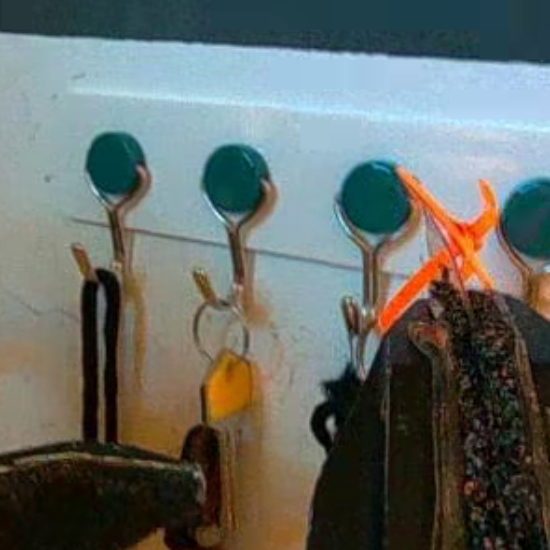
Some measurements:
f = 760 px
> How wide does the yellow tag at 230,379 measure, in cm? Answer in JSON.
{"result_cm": 1.2}
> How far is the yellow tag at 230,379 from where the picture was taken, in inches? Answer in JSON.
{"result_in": 7.5}
